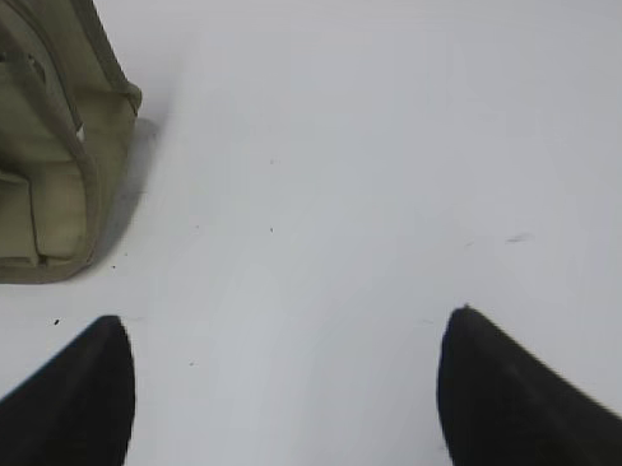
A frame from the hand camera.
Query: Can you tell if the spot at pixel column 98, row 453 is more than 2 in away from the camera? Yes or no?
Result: Yes
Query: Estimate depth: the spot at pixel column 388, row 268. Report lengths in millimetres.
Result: Roughly 322 mm
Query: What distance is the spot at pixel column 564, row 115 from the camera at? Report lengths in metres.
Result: Roughly 0.373 m
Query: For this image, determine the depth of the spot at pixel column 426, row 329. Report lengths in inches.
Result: Roughly 11.9 in
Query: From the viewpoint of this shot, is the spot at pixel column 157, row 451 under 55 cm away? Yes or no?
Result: Yes
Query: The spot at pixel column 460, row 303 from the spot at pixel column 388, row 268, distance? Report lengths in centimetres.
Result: Roughly 4.0 cm
